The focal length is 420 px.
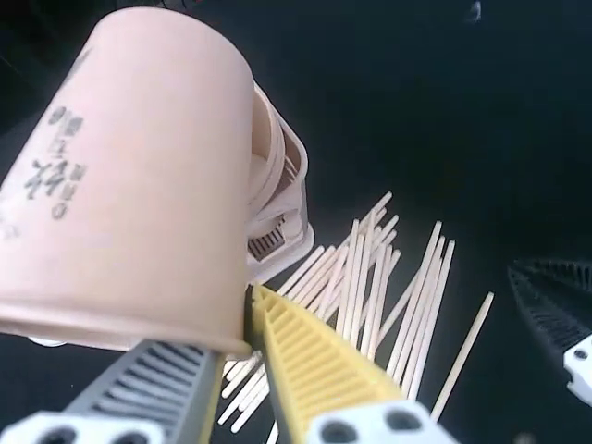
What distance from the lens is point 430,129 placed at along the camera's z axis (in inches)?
14.43

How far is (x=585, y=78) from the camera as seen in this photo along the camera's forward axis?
1.184 ft

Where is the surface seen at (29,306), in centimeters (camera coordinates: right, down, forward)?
(-4.9, 1.7, 8.0)

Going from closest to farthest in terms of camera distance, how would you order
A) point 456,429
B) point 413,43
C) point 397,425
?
1. point 397,425
2. point 456,429
3. point 413,43

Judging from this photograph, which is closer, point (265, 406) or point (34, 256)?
point (34, 256)

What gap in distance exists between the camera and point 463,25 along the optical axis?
39.2 centimetres

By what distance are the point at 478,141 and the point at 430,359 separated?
0.184 meters

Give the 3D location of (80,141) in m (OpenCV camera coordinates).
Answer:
(-0.048, -0.018, 0.099)

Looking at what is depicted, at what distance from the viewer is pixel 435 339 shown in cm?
31.7

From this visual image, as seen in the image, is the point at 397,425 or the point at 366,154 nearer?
the point at 397,425

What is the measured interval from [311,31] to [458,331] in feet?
0.988

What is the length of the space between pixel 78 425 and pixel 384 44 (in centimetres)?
40.1

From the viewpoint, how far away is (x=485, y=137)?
0.358m

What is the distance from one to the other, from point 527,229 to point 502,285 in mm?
50

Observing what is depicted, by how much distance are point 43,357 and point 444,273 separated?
0.341 meters

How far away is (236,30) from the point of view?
0.424 meters

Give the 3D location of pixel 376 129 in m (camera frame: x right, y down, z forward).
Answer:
(0.081, -0.077, 0.373)

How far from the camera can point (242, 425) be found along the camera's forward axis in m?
0.319

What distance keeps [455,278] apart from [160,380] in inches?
11.36

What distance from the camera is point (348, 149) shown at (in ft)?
1.217

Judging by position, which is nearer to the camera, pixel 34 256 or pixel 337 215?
pixel 34 256

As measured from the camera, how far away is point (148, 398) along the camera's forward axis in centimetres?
8.1

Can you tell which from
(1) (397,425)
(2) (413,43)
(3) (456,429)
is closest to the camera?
(1) (397,425)
